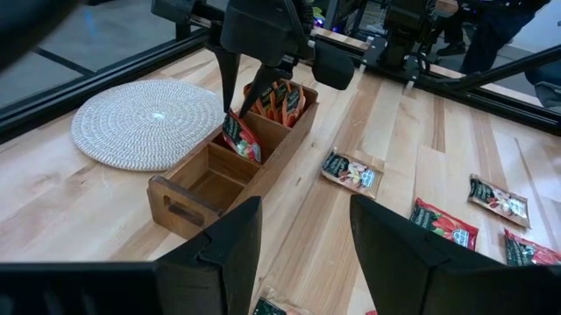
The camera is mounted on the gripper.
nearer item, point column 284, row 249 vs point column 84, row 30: point column 284, row 249
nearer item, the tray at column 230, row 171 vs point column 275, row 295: point column 275, row 295
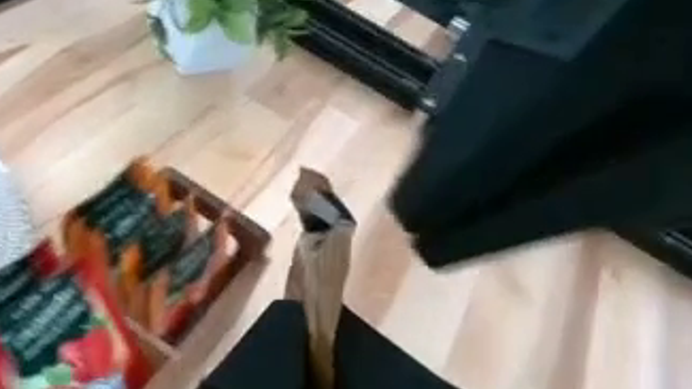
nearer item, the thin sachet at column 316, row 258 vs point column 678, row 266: thin sachet at column 316, row 258
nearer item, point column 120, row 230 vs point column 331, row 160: point column 120, row 230
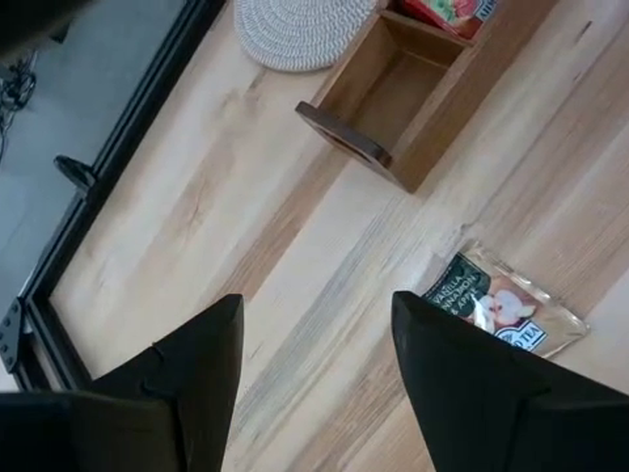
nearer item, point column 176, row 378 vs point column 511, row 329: point column 176, row 378
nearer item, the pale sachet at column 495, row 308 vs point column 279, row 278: pale sachet at column 495, row 308
